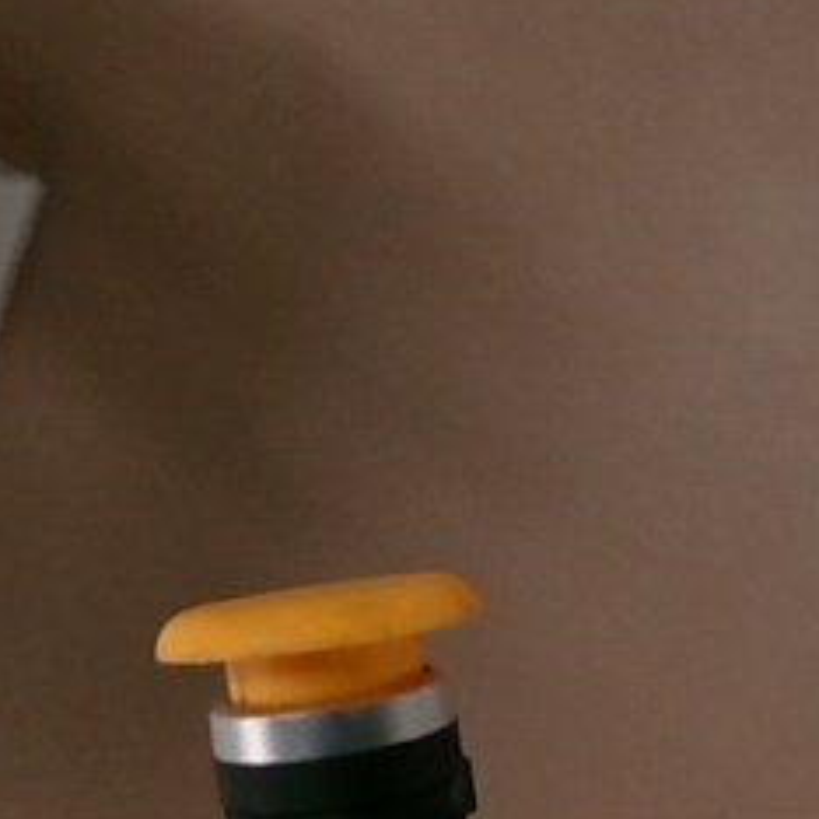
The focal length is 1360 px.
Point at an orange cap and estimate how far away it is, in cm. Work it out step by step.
Pixel: (330, 645)
Edges: (311, 590), (328, 704)
Apparent span = sqrt((328 - 311)^2 + (704 - 590)^2) = 115 px
Actual span: about 1.3 cm
Depth = focal length * actual span / apparent span = 1360 * 1.3 / 115 = 15.4 cm
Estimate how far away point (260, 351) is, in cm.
54.7
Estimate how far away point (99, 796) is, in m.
0.592
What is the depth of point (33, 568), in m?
0.576
